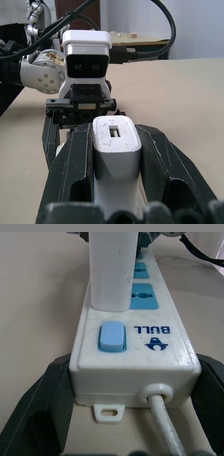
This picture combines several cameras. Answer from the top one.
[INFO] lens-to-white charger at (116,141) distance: 8.3 cm
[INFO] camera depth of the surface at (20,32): 88.1 cm
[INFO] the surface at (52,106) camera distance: 19.0 cm
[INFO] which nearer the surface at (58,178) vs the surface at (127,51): the surface at (58,178)
